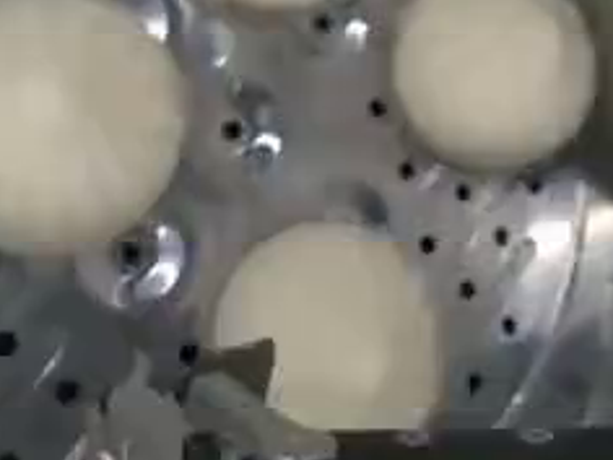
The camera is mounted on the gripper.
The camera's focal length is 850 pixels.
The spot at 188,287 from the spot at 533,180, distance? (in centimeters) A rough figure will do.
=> 13 centimeters.
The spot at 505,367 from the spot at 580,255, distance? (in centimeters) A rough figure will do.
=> 5 centimeters.
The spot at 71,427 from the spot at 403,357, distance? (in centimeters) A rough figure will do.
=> 10 centimeters.
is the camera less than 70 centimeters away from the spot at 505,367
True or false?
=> True.
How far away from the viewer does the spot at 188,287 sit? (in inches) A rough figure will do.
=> 11 inches.
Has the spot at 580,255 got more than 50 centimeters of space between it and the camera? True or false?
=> False.
